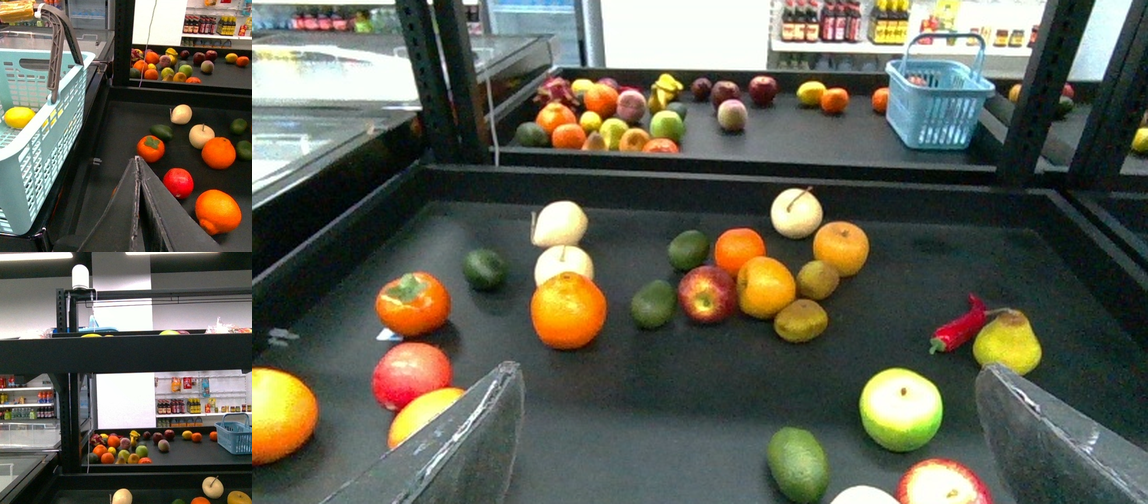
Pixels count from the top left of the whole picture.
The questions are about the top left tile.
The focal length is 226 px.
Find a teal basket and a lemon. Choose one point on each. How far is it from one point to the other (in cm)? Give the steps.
Teal basket: at (20, 207), depth: about 29.0 cm
Lemon: at (19, 117), depth: about 55.1 cm
Offset across the image: about 16.5 cm
Depth offset = 55.1 - 29.0 = 26.1 cm
Total distance = sqrt(offset across the image^2 + depth offset^2) = sqrt(16.5^2 + 26.1^2) = 30.9 cm
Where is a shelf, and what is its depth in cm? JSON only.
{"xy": [121, 37], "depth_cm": 93.7}
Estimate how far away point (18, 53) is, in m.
0.540
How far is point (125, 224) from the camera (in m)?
0.063
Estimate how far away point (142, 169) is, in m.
0.089
